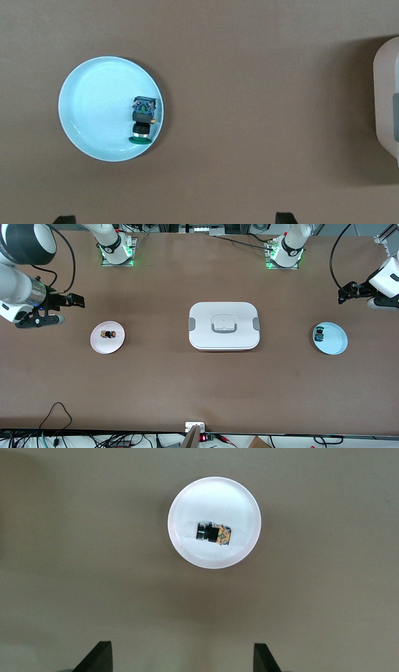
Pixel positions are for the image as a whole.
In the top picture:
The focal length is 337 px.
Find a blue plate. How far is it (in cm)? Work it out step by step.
Position in the image: (88, 119)
Opposite edges: (72, 71), (149, 147)
Apparent size = sqrt((149 - 72)^2 + (147 - 71)^2) = 108 px
Actual size ≈ 18.5 cm
Distance = focal length * actual size / apparent size = 337 * 18.5 / 108 = 57.7 cm
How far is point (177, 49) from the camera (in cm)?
57.4
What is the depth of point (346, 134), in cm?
57.7
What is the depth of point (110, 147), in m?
0.605
